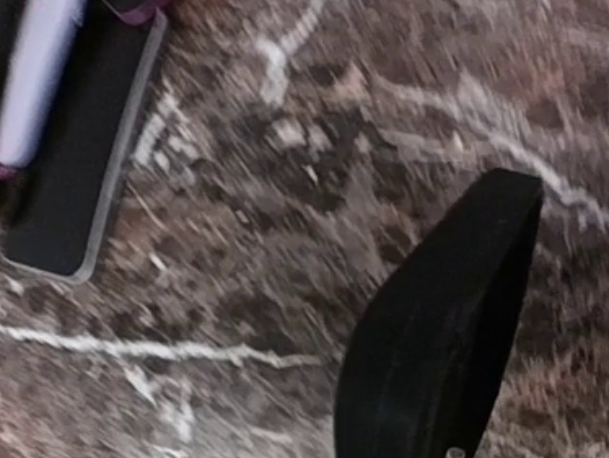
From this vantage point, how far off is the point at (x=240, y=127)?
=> Approximately 25.3 centimeters.
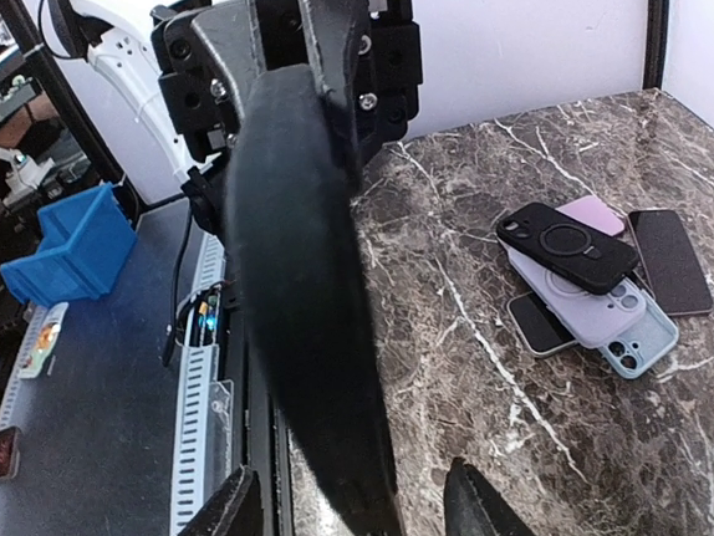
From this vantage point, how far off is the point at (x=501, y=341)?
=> Approximately 38.3 centimeters.
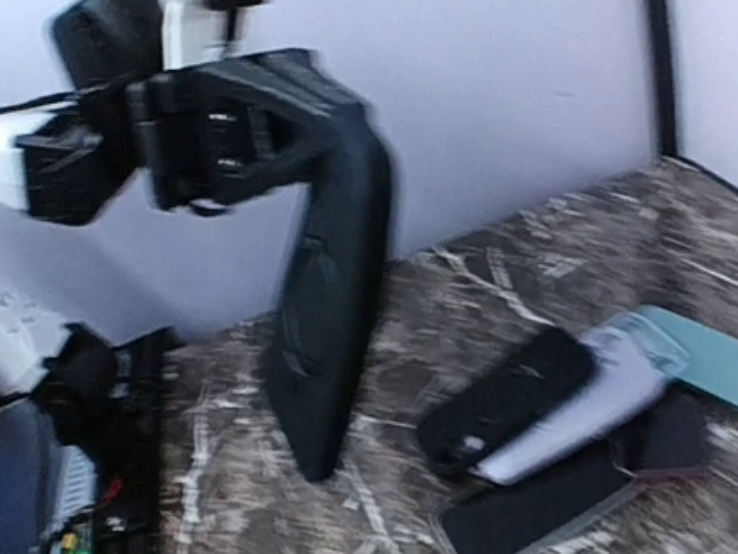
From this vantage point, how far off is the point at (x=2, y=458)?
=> Approximately 63.9 centimeters.
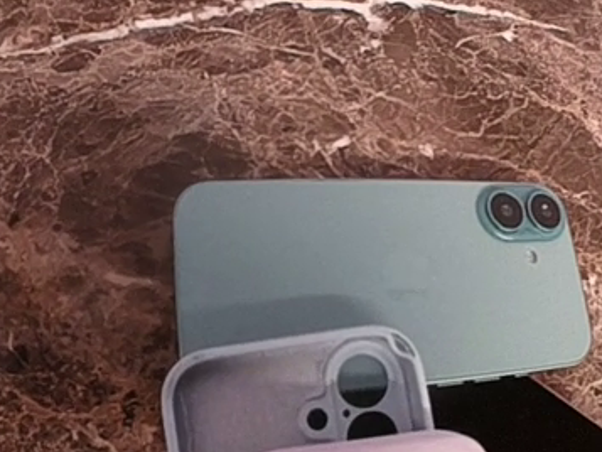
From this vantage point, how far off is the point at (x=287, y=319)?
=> Approximately 17.1 centimeters.
